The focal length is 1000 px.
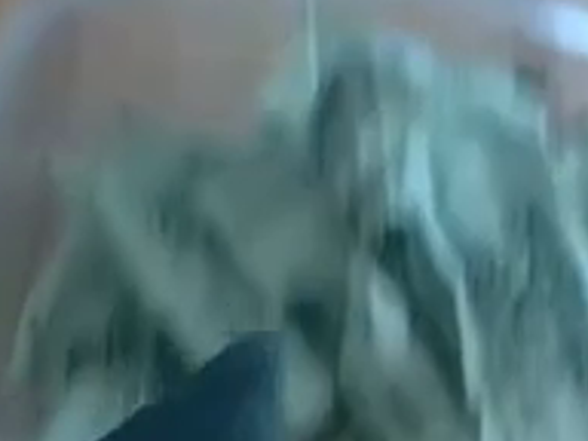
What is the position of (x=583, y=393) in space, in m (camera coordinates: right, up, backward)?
(0.048, -0.029, -0.162)

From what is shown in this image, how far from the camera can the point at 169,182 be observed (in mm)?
153

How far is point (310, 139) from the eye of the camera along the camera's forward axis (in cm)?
15.9

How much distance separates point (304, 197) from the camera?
6.16 inches

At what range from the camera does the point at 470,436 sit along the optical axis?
0.16 m

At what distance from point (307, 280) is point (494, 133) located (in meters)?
0.04

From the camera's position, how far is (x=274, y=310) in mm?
154

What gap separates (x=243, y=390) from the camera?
9.0 centimetres

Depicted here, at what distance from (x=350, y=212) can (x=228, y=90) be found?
0.208ft

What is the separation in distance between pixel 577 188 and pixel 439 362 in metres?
0.04

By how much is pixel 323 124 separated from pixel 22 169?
6.7cm

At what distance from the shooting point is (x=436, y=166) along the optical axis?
6.32 inches

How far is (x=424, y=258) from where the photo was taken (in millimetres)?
156

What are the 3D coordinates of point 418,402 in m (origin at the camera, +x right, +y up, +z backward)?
(0.020, -0.029, -0.160)

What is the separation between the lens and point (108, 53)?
0.21m

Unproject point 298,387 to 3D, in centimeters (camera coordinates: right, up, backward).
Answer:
(0.1, -2.6, -15.5)

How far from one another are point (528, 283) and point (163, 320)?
57 mm

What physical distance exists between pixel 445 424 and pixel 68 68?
104mm
